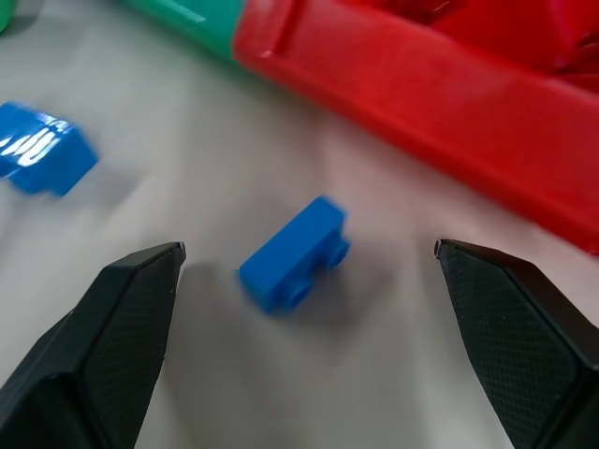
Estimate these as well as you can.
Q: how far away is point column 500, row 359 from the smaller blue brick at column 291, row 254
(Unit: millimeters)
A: 48 mm.
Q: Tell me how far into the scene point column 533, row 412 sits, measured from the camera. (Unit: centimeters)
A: 6.2 cm.
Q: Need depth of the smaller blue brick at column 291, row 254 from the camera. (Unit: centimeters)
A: 8.8 cm.
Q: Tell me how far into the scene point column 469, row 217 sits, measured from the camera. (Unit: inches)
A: 4.3 in.
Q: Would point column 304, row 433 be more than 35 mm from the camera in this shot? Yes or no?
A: Yes.
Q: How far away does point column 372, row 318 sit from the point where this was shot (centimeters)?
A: 9.7 cm.
